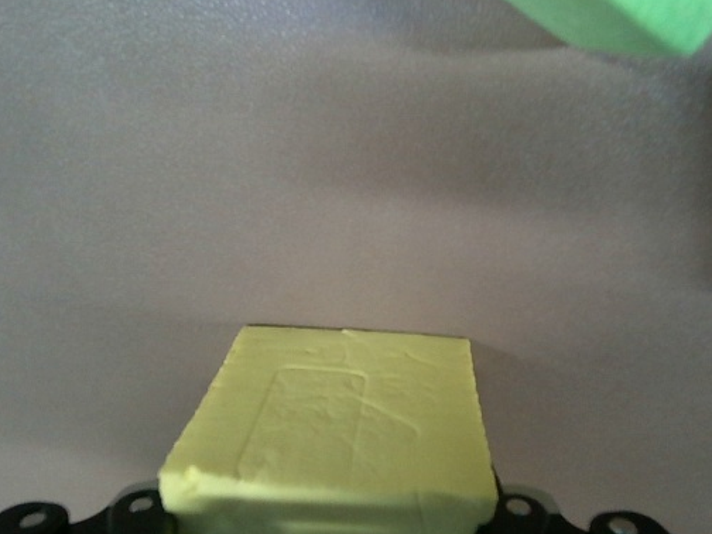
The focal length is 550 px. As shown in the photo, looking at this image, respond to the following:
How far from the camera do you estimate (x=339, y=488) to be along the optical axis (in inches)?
4.11

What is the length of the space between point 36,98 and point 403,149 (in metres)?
0.093

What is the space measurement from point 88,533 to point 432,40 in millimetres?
129

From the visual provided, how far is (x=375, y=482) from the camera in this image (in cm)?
10.6

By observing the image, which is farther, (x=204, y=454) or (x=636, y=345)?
(x=636, y=345)

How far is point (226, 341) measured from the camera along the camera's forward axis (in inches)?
6.37

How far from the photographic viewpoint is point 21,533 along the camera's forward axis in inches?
4.07

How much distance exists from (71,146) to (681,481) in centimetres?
20.1

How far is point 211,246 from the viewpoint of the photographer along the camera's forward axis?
151 mm

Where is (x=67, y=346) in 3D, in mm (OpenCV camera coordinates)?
(-87, 24, 168)

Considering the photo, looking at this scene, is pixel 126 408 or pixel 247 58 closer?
pixel 247 58

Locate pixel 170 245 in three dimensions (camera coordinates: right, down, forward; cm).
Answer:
(-5.1, -0.6, 15.2)

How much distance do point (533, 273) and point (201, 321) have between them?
9.4 centimetres

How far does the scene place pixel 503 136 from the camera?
13.2cm

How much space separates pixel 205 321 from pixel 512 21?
0.113 meters

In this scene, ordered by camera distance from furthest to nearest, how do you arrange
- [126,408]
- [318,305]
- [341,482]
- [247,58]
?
1. [126,408]
2. [318,305]
3. [247,58]
4. [341,482]

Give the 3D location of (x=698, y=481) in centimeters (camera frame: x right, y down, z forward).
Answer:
(10.6, 6.6, 16.4)

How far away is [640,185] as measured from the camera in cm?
13.3

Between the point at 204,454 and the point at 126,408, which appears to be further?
the point at 126,408

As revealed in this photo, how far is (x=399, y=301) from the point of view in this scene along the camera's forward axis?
0.151m

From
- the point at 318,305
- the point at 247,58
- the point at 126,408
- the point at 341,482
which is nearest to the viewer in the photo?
the point at 341,482

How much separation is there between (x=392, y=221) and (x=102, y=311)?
0.089m

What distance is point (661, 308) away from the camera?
0.144 meters
